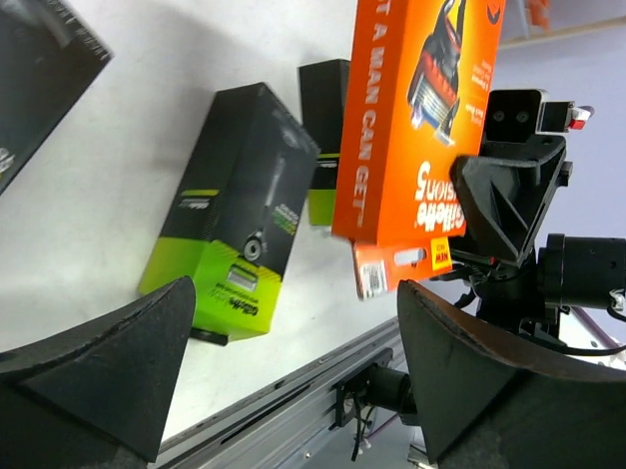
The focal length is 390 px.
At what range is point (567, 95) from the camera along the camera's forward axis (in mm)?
740

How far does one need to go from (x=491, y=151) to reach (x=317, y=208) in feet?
0.746

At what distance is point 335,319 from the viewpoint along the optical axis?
0.545m

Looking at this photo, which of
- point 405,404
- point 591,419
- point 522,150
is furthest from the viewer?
point 405,404

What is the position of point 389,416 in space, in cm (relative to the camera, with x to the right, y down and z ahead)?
(14.7, 34.8, 74.2)

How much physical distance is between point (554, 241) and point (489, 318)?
3.52 inches

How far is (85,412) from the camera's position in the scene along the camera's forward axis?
0.075 m

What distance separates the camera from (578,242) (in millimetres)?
304

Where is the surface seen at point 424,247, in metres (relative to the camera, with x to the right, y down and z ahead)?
(0.058, 0.007, 0.204)

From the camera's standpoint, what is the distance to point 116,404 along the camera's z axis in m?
0.087

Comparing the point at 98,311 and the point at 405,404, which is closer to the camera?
the point at 98,311

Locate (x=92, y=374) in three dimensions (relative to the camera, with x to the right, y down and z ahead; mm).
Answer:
(-44, 28, 77)

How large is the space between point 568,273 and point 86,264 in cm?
35.0

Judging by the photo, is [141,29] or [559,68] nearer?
[141,29]

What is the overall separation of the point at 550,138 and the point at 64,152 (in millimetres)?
317

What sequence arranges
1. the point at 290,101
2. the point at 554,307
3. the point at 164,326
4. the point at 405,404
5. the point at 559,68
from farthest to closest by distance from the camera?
the point at 559,68 > the point at 405,404 > the point at 290,101 > the point at 554,307 > the point at 164,326

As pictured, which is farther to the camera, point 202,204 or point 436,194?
point 202,204

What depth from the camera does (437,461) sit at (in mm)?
100

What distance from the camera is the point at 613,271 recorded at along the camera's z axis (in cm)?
28.7

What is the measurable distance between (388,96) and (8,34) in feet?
0.537

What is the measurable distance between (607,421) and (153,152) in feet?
0.984

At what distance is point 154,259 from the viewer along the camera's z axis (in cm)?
28.6

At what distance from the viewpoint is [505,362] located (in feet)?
0.233
